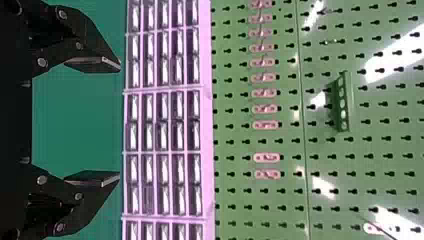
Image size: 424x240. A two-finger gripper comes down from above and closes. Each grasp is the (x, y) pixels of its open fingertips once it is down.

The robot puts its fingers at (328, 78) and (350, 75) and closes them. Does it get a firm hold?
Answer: No

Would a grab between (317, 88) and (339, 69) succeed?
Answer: No

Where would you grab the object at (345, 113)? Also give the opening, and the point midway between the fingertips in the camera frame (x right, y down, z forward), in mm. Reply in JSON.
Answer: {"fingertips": [[332, 97], [358, 108]], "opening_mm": 74, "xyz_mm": [370, -54, 598]}

